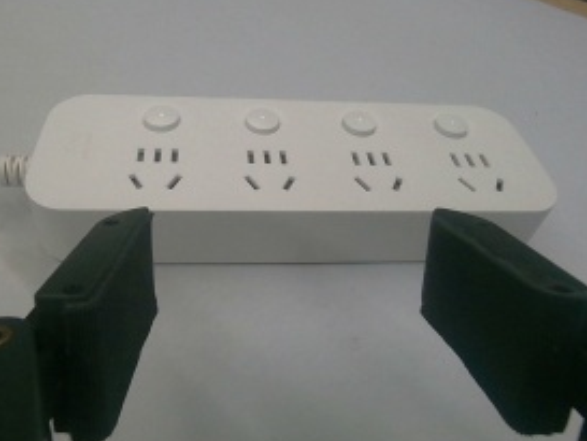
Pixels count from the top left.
Where in the image do you see a power strip, and how far from the camera (in cm)?
(x=289, y=173), 17.6 centimetres
What's the depth to the surface at (x=349, y=407)? In cm, please. Reply in plain English.
From the lens, the surface at (x=349, y=407) is about 15.4 centimetres away.
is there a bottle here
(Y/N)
N.
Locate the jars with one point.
This photo doesn't show any jars.
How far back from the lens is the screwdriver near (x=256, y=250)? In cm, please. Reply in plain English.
I don't see a screwdriver.
